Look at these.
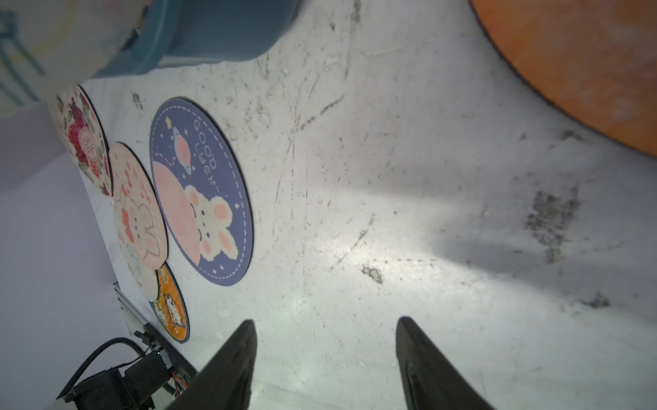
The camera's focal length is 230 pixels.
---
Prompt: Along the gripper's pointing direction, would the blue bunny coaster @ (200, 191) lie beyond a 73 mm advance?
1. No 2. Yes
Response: 2

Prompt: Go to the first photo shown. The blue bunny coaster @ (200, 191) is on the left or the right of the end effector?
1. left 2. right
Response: 1

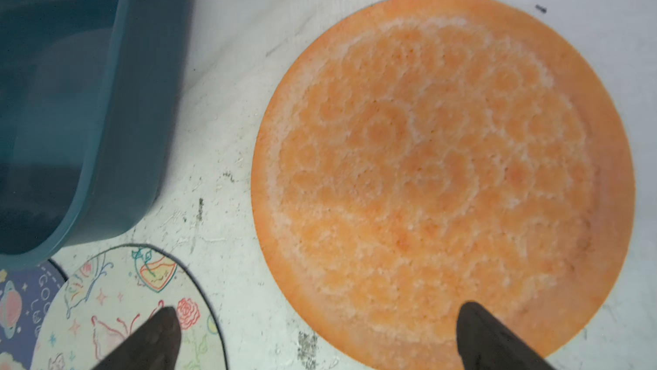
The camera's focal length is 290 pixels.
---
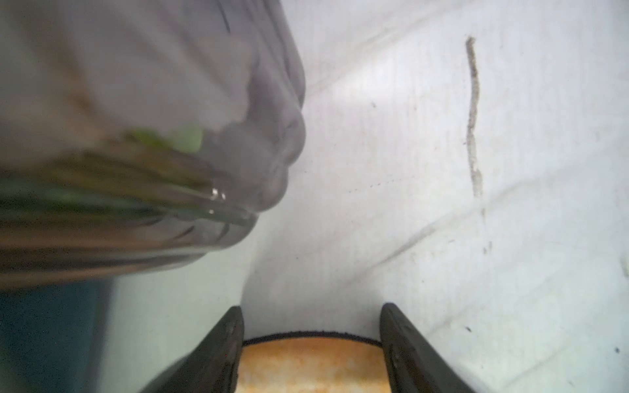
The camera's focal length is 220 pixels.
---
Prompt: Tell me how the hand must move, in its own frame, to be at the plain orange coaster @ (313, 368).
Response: Right: 0 mm, then down: 17 mm, then back: 9 mm.

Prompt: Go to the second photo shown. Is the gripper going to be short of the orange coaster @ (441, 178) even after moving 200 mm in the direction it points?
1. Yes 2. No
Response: 2

